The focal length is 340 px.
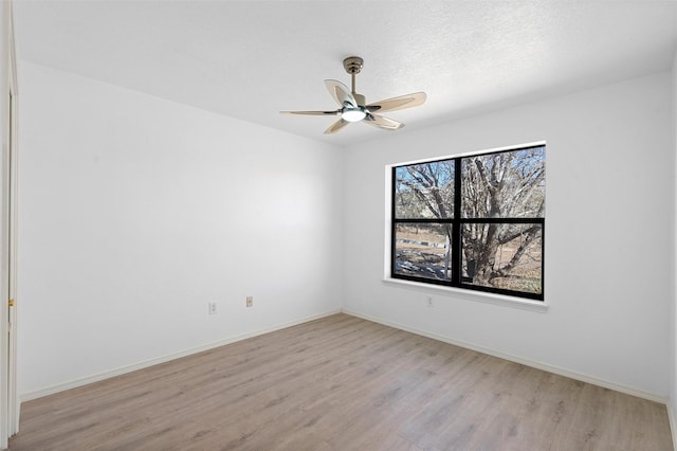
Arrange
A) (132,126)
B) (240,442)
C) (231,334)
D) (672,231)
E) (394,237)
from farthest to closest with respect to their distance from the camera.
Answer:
(394,237) → (231,334) → (132,126) → (672,231) → (240,442)

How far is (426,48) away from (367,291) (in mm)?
3159

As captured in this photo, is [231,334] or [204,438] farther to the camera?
[231,334]

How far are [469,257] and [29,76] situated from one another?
4213 millimetres

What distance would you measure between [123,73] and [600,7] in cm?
318

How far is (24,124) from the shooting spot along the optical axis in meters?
2.42

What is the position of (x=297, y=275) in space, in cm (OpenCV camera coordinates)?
(-52, 65, 433)

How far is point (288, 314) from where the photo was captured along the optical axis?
421 cm

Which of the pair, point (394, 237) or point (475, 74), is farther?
point (394, 237)

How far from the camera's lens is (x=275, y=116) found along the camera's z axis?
3.62 meters

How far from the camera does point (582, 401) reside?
2.49m

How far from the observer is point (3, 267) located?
1.57 metres

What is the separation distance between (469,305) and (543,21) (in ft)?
8.57

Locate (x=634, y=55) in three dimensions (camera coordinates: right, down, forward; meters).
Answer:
(2.00, -1.15, 2.28)

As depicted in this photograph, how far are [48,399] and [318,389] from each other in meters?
1.96

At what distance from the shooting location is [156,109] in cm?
306

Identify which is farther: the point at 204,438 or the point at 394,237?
the point at 394,237

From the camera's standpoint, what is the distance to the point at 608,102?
2.72 metres

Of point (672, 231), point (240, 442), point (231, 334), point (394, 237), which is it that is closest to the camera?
point (240, 442)

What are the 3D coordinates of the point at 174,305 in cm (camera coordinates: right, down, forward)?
(-157, 76, 320)

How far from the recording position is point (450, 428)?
2176 millimetres

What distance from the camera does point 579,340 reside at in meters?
2.85

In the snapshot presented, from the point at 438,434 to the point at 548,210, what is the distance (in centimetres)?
214
